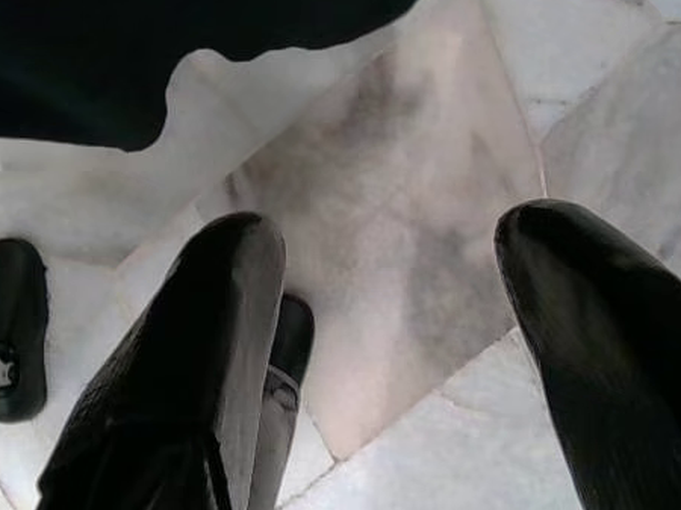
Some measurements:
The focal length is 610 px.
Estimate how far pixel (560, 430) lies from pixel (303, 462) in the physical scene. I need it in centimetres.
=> 60.8 cm
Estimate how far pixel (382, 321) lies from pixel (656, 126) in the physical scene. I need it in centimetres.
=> 35.2 cm
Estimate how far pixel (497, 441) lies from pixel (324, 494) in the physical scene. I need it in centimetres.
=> 19.0 cm
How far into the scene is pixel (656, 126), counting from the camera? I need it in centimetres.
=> 65.1 cm
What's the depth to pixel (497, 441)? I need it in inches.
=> 25.9 in
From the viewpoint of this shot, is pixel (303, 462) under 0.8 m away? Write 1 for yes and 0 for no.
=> 1
